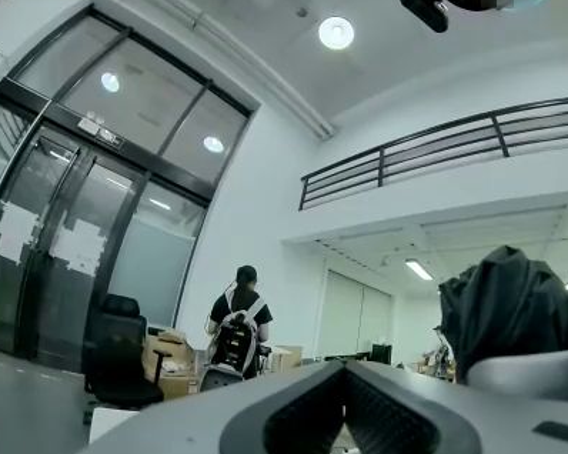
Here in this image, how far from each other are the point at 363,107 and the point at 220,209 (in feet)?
10.095

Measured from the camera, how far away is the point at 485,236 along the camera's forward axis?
215.9 cm

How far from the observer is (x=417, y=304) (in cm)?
515.2

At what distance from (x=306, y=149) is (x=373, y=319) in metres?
4.474

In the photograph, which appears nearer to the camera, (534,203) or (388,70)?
(534,203)

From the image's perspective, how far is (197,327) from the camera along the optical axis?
254.5 centimetres

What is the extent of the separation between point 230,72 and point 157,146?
171.9 cm

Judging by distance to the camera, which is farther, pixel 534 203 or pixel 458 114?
pixel 458 114

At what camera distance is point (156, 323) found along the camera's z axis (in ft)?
8.301

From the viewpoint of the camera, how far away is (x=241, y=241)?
10.330 ft

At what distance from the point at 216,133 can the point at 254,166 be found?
0.866m

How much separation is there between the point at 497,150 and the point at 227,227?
347.3 centimetres

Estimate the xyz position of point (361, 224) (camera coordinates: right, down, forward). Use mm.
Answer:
(915, -39, 2454)

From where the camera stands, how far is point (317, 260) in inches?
156.66

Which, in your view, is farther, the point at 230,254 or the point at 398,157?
the point at 230,254

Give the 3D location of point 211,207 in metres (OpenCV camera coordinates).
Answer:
(-0.995, -0.272, 3.068)

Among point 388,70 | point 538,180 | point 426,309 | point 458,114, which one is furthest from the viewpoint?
point 426,309

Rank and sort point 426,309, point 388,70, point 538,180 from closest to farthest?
point 538,180, point 388,70, point 426,309

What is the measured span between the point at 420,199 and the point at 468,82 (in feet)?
7.488

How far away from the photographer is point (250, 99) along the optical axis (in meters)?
3.684

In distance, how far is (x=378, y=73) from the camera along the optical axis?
3.035 m

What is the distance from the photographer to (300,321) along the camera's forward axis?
3493mm

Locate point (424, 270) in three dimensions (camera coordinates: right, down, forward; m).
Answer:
(2.311, 0.695, 3.011)
